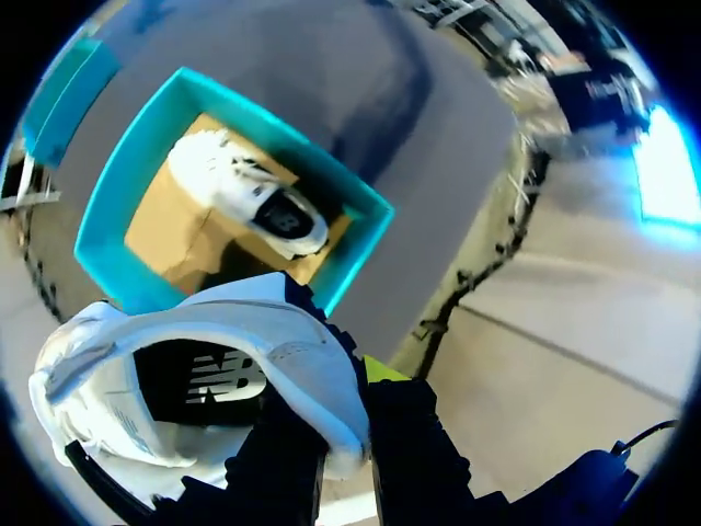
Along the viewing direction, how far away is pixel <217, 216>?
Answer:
33.0 cm
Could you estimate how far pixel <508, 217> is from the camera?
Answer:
156.1 cm
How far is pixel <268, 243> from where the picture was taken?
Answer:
36.3 cm
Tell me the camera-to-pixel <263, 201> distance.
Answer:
25.0 cm
